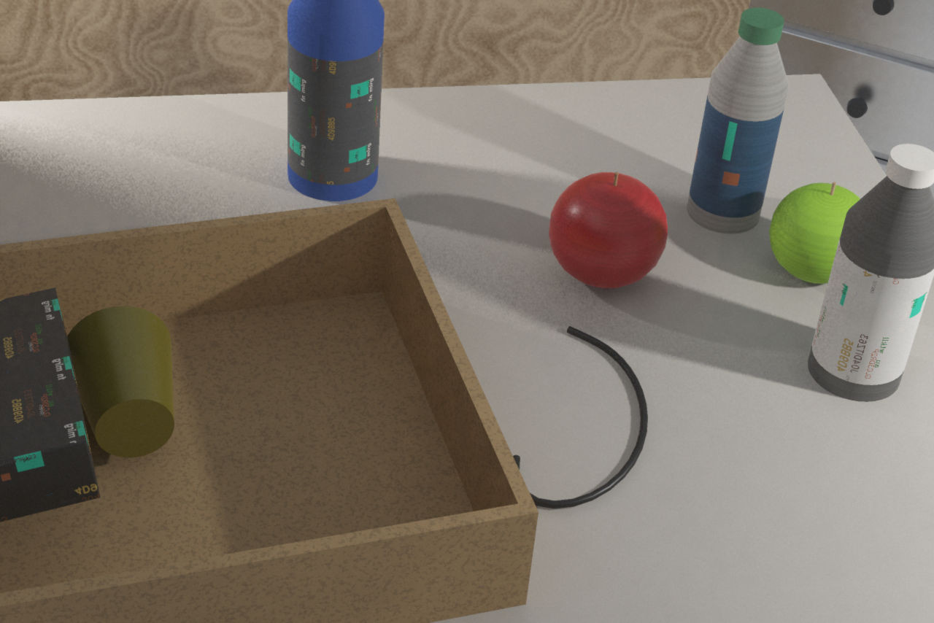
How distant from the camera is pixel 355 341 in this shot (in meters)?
1.100

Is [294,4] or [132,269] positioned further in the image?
[294,4]

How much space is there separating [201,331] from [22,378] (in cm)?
20.0

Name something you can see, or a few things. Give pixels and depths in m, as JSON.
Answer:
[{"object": "bottle", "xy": [740, 128], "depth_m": 1.173}]

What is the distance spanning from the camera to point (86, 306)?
3.533ft

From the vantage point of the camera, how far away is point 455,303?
1.144 m

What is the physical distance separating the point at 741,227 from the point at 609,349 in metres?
0.186

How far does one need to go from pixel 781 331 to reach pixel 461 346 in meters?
0.270

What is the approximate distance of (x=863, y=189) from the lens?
1290 millimetres

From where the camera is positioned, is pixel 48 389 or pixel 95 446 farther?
pixel 95 446

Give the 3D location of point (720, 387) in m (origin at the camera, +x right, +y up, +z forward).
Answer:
(0.169, -0.051, 1.093)

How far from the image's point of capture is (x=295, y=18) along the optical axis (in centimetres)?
115.0

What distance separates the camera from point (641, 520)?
3.257ft

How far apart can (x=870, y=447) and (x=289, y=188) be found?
18.47 inches

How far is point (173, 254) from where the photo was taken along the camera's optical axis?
3.517 ft

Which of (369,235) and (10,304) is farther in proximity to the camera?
(369,235)

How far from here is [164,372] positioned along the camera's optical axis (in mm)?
991

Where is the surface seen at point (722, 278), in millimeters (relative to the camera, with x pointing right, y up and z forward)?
(185, 24, 1187)
